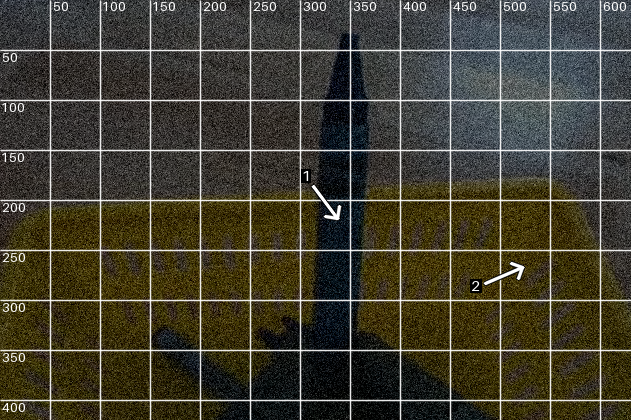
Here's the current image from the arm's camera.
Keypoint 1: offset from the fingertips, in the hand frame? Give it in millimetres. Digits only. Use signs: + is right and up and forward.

[-2, 32, -7]

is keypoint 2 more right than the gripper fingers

Yes.

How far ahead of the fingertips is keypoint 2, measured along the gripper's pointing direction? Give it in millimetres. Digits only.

52

